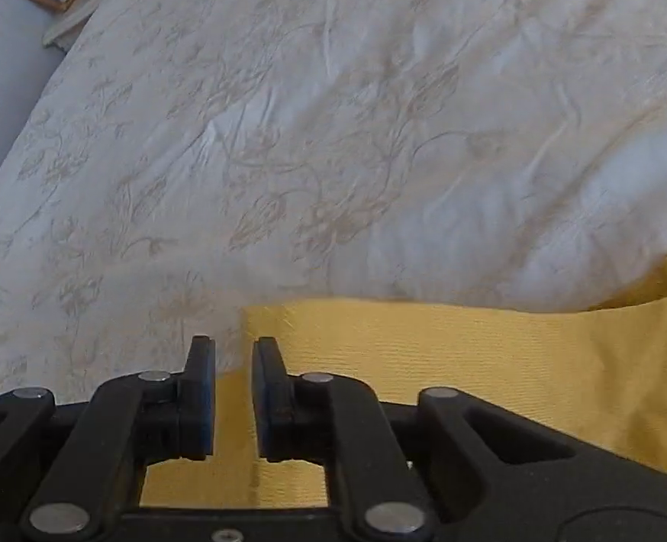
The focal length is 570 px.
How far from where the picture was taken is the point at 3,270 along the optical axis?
2.262 ft

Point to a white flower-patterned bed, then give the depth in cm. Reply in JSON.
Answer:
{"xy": [452, 24], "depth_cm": 46.0}

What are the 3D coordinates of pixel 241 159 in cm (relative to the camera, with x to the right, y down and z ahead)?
(-8.7, -10.7, 53.4)

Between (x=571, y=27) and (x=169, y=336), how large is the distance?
0.41m

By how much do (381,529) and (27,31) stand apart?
1.95m

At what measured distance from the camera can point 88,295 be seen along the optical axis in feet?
1.85

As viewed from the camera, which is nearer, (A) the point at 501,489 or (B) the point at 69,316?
(A) the point at 501,489

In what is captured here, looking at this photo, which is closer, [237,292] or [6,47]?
[237,292]

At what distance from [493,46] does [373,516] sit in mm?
434

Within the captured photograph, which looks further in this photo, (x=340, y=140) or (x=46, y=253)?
(x=46, y=253)

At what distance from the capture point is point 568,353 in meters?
0.29

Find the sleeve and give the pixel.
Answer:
(415, 353)

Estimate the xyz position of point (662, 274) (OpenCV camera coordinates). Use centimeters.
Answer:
(18.2, 0.6, 27.5)

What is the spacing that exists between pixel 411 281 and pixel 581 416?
14.7cm

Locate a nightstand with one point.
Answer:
(70,24)

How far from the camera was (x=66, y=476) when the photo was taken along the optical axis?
0.06 m

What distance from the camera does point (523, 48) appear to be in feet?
1.32

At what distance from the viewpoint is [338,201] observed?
1.434 ft

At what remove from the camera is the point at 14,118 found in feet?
4.92

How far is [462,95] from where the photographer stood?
1.363 ft
